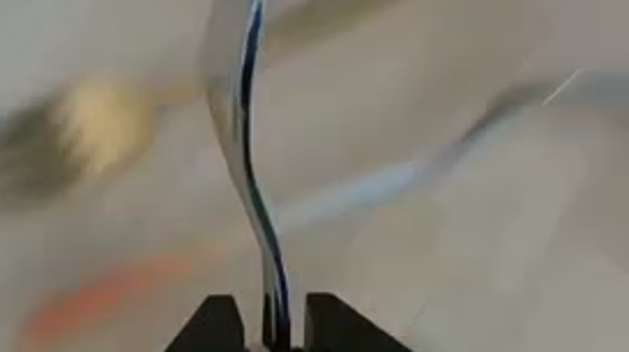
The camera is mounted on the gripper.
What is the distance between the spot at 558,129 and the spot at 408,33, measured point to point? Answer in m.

0.054 m

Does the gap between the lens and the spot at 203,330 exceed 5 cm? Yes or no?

Yes

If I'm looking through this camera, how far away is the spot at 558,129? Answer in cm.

23.2 cm

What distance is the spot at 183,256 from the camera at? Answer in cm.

18.9 cm

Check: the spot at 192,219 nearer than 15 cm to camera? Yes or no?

No

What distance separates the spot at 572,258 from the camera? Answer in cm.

22.8 cm

